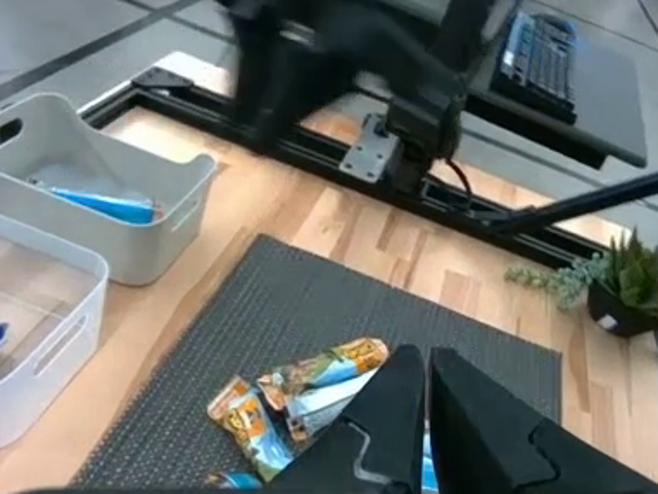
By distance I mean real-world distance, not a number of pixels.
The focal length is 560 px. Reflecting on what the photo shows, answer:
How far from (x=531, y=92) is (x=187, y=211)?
2.062 ft

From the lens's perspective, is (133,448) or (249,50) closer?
(249,50)

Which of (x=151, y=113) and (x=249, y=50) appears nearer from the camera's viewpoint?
(x=249, y=50)

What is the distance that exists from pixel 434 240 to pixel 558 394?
0.773ft

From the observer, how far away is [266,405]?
449 mm

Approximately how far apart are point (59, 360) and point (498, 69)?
2.635ft

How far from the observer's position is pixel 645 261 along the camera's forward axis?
584mm

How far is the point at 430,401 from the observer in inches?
3.52

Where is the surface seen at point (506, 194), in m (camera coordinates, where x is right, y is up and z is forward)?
(0.260, 0.076, 0.800)

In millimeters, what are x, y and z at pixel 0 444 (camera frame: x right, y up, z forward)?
(-220, -134, 387)

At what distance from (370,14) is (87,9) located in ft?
9.562

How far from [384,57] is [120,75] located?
2380 millimetres

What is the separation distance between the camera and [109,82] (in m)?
2.359

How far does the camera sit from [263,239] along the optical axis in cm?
61.6

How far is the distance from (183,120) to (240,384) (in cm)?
43.1

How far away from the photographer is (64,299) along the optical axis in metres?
0.496

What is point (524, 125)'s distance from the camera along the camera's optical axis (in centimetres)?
92.5

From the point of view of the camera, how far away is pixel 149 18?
2874 mm

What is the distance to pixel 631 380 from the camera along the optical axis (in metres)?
0.578

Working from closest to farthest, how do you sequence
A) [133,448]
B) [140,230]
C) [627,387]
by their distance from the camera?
[133,448] < [140,230] < [627,387]

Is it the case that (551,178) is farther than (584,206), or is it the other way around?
(551,178)

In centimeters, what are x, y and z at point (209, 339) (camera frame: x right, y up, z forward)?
(-10.4, -8.2, 49.9)

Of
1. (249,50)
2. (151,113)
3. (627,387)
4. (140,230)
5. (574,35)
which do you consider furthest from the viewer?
(574,35)
